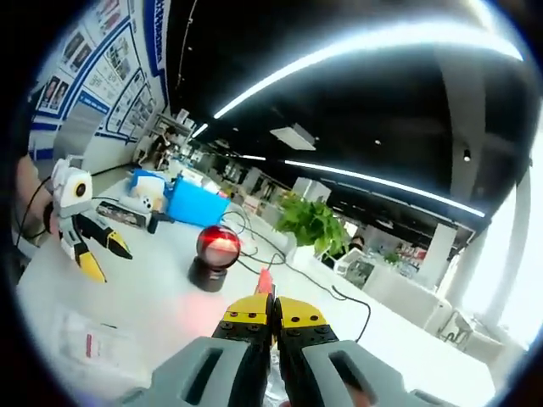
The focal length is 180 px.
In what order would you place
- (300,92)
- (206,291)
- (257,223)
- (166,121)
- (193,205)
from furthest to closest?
(166,121) > (300,92) > (257,223) > (193,205) > (206,291)

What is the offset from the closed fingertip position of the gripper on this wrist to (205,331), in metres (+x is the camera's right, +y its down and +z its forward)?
(-0.132, 0.136, 0.088)

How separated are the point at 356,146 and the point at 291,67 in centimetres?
208.6

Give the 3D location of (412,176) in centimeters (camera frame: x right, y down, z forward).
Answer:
(261.8, -65.0, 290.0)

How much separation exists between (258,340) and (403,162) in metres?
3.622

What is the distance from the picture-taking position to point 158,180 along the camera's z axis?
1.735 feet

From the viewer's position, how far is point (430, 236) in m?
4.206

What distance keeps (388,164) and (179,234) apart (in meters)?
3.716

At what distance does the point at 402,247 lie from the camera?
4.512 metres

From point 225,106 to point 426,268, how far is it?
22.297 ft

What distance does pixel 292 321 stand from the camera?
7.4cm

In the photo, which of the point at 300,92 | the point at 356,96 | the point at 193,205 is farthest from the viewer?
the point at 300,92

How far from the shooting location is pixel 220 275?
1.106 feet

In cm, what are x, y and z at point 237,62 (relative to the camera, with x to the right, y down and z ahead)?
(-78.4, -252.5, 225.3)

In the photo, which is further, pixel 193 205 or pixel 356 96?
pixel 356 96

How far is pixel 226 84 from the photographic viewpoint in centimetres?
307.0

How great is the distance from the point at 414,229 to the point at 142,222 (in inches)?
241.29

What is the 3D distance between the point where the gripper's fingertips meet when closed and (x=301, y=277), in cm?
58.9

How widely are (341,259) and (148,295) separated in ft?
8.560

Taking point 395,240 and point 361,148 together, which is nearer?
point 361,148

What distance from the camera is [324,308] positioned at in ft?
1.577

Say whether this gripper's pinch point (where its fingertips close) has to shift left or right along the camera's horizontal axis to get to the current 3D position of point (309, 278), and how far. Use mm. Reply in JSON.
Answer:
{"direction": "right", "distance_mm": 97}

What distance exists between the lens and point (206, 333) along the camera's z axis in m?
0.211

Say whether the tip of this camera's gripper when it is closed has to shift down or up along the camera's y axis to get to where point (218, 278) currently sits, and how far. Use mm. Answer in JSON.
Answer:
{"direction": "down", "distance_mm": 88}

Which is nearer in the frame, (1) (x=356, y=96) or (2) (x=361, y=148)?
(1) (x=356, y=96)

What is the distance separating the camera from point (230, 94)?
3.472 metres

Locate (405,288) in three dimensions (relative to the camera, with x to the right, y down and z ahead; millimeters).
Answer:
(675, 438, 745)
